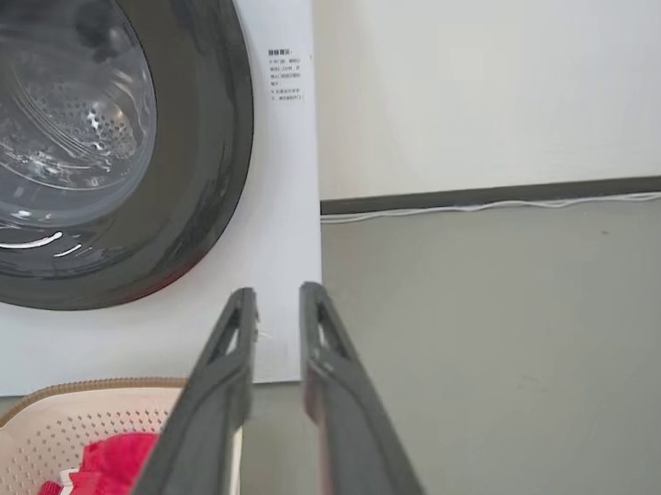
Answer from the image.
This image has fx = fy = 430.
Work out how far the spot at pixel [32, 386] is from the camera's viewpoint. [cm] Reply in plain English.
The range from the camera to the spot at pixel [32, 386] is 63.9cm.
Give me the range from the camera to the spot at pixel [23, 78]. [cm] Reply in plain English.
The z-distance from the camera to the spot at pixel [23, 78] is 43.2cm.
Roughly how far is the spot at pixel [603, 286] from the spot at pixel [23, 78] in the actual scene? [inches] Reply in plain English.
From the spot at pixel [603, 286] to the spot at pixel [23, 78] it is 41.6in.
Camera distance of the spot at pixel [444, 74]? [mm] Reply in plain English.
The z-distance from the camera to the spot at pixel [444, 74] is 1065mm.
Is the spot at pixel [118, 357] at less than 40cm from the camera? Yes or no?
no
